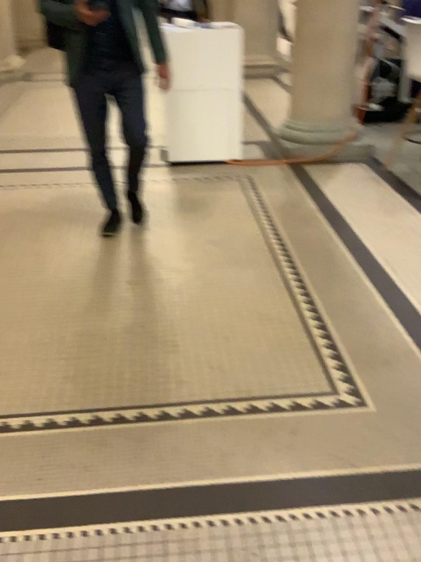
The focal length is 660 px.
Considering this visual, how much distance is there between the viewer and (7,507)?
6.41 ft

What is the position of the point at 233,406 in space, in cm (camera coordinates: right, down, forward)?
(9, 45, 239)

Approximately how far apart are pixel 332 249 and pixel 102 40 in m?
1.69

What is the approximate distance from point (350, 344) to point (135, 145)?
1.78 m

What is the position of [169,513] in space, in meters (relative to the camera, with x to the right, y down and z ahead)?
(-0.12, 0.68, 1.93)

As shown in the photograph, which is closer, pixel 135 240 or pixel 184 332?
pixel 184 332

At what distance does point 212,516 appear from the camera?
192 cm

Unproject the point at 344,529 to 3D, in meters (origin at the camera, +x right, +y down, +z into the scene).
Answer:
(0.38, 0.71, 1.88)

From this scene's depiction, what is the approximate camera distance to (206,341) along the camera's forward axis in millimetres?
2798

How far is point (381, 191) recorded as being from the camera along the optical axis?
4.60 meters

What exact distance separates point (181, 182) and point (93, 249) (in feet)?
4.34

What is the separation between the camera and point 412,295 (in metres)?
3.15

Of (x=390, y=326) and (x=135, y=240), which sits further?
(x=135, y=240)

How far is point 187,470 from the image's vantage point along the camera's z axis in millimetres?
2087

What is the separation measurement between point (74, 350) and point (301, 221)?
1.86 meters

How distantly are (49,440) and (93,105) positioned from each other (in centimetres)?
213

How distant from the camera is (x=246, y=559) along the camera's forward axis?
1785 mm

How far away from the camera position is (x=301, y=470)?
6.83 ft

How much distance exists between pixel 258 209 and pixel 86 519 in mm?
2718

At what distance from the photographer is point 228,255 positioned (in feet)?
11.8
